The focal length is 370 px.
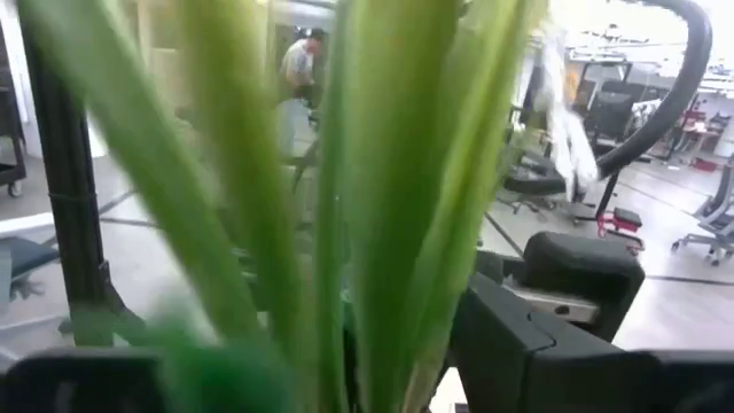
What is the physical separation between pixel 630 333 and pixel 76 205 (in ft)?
10.100

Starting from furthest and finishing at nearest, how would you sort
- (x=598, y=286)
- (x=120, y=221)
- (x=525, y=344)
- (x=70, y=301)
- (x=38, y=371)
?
(x=120, y=221), (x=70, y=301), (x=598, y=286), (x=525, y=344), (x=38, y=371)

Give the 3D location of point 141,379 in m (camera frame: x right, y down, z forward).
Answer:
(-0.022, 0.017, 0.036)

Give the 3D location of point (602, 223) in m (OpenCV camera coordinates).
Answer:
(2.563, 0.164, 4.042)

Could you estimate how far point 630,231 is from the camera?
13.078ft

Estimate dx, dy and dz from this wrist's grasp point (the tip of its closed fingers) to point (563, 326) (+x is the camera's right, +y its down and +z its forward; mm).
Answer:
(25, 3, -43)

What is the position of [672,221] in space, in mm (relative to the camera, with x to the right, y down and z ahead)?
(3768, 171, 4563)

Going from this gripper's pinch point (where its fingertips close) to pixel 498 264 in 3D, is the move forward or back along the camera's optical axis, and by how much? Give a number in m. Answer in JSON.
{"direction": "forward", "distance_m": 0.047}

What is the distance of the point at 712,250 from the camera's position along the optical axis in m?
3.963

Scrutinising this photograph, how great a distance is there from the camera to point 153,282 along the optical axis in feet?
7.342

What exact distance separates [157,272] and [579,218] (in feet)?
14.330

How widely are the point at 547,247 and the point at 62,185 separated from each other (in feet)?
1.654

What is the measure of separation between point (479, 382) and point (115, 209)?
11.911 ft

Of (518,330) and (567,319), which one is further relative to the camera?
(567,319)

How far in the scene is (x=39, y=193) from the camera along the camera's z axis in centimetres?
275.7

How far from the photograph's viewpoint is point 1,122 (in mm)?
2987

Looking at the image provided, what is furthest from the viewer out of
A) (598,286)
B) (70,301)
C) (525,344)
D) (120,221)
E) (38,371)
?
(120,221)

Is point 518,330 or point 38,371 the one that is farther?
point 518,330

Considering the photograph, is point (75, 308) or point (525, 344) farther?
point (75, 308)

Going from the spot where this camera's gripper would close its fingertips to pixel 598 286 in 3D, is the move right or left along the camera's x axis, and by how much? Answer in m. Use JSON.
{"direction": "right", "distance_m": 0.086}

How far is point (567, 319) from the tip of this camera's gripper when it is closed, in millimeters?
96

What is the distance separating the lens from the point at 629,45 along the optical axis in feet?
12.234

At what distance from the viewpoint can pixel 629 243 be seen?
12.500ft

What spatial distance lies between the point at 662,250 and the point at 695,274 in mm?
418

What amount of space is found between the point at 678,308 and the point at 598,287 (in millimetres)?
3667

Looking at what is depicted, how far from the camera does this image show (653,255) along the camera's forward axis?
3.693m

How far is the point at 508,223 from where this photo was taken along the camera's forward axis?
3.983m
